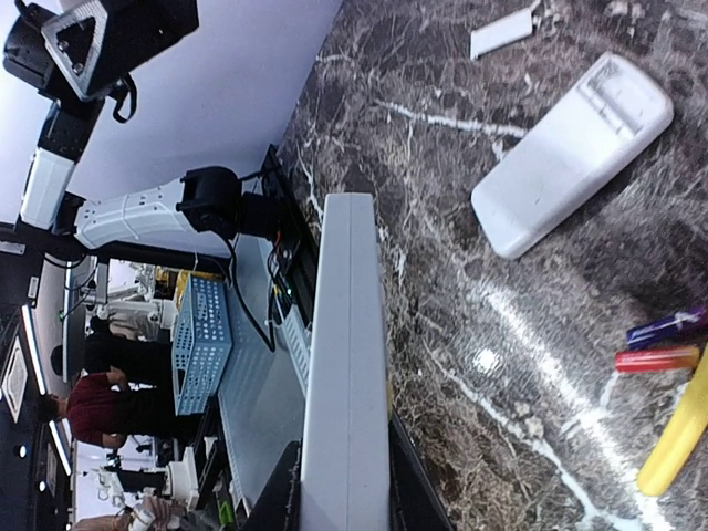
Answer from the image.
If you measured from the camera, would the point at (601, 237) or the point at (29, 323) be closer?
the point at (601, 237)

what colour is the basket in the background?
Light blue

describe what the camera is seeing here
A gripper hangs over a dark marbled surface with a white remote-like object and some coloured items on it, with a robot arm, a blue basket and people in the background.

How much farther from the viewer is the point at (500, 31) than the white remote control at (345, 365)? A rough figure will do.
about 0.14 metres

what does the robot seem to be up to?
It looks like it's working over a marbled tabletop, probably to pick up one of the small items there.

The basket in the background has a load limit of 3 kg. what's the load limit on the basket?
The basket's load limit is 3 kg.

